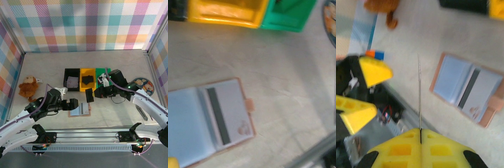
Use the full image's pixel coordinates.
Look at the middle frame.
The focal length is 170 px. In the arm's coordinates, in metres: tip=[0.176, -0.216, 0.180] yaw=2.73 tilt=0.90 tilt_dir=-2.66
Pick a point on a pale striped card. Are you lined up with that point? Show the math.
Pale striped card: at (224, 112)
Where the gripper would land if it went straight down: (185, 149)
Gap right in the picture ≈ 0.051 m
Gap up in the picture ≈ 0.051 m
Picture right, in the arm's axes = (cos(yaw), sin(yaw)) = (cos(2.73), sin(2.73)) = (-0.916, 0.400)
Picture up, in the arm's axes = (-sin(yaw), cos(yaw)) = (-0.400, -0.916)
Move = gap right × picture right + gap up × picture up = 0.051 × (-0.916, 0.400) + 0.051 × (-0.400, -0.916) = (-0.067, -0.026) m
Target = tip + move = (0.176, -0.216) + (-0.067, -0.026) = (0.109, -0.242) m
Distance to move = √((-0.067)² + (-0.026)²) = 0.072 m
Lined up (within 0.02 m)? 0.072 ≥ 0.02, so no
